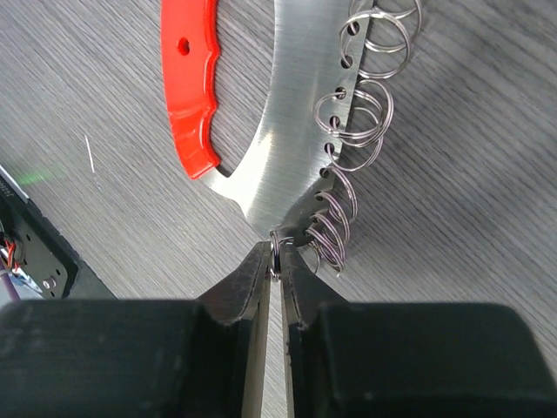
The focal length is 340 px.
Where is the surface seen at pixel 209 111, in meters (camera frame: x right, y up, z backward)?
(-0.031, 0.042, -0.148)

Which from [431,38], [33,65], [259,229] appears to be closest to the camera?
[431,38]

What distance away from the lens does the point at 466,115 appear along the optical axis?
0.104 m

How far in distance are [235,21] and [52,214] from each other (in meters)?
0.227

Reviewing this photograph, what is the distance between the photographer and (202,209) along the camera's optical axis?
0.586 feet

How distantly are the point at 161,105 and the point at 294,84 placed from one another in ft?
0.245

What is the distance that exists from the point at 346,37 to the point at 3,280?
0.417m

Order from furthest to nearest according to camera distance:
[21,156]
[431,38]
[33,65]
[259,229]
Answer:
[21,156] → [33,65] → [259,229] → [431,38]

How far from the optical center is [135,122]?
0.180m

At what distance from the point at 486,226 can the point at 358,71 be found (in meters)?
0.067

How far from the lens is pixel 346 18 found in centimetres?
11.0

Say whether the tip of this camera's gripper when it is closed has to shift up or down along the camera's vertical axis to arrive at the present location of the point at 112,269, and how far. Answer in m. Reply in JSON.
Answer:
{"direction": "down", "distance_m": 0.027}

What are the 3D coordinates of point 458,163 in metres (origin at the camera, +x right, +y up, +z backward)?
(0.058, 0.015, -0.110)

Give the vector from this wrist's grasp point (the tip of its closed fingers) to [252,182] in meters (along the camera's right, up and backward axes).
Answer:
(-0.009, 0.030, -0.003)

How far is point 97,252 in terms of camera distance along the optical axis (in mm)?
253

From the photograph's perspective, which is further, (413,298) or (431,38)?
(413,298)

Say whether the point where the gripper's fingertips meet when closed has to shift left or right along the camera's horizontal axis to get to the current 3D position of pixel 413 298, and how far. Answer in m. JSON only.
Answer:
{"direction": "right", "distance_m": 0.057}

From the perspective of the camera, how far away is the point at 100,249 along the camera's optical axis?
0.249m

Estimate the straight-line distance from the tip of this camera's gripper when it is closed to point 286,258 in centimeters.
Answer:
2.9

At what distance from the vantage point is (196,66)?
14.1 cm

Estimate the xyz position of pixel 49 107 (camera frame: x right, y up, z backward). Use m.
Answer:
(-0.147, 0.064, -0.215)

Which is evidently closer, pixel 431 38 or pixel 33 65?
pixel 431 38

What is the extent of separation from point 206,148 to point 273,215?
43 millimetres

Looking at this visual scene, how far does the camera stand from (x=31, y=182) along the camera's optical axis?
0.870 feet

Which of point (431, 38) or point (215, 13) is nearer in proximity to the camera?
point (431, 38)

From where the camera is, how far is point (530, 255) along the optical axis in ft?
0.360

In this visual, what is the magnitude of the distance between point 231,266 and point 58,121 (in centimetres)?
14.8
